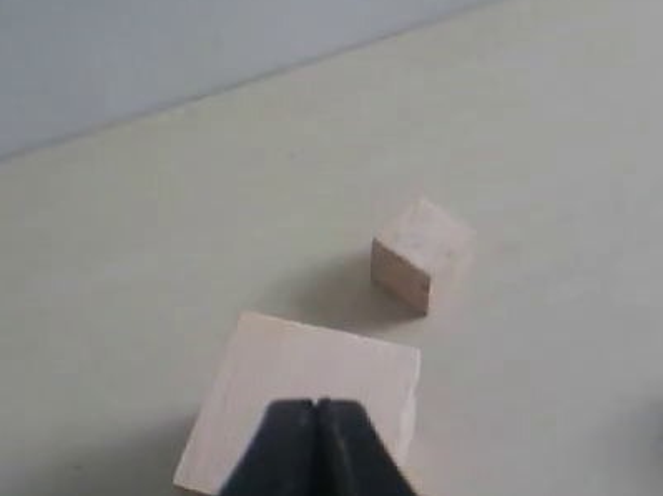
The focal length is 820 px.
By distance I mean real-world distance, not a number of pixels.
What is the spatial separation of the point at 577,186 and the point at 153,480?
29.5cm

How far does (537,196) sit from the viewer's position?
19.42 inches

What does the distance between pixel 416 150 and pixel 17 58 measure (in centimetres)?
24.7

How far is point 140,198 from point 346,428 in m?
0.421

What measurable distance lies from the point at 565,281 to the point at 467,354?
0.241 ft

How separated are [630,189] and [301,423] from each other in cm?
43.3

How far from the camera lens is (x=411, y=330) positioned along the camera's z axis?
0.438 metres

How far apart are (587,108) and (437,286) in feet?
0.633

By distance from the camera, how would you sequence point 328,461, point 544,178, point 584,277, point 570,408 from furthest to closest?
point 544,178 > point 584,277 > point 570,408 > point 328,461

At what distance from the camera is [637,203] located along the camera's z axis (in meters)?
0.488

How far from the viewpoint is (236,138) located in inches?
21.05

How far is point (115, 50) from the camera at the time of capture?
0.505 metres

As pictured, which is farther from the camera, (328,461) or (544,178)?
(544,178)

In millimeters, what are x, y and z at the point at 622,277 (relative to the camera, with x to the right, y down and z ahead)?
(159, 16, 454)

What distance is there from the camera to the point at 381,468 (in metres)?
0.095

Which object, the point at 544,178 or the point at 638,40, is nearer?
the point at 544,178

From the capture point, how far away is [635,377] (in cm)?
41.7

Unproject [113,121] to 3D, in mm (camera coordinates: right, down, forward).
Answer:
(-146, -85, 547)

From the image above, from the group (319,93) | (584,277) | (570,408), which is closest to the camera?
(570,408)

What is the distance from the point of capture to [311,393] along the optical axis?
33.0 centimetres

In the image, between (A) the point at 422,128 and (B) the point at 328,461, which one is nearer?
(B) the point at 328,461

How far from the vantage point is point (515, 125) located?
53.2 cm

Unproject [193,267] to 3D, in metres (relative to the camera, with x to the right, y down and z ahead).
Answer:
(-0.080, 0.011, 0.469)
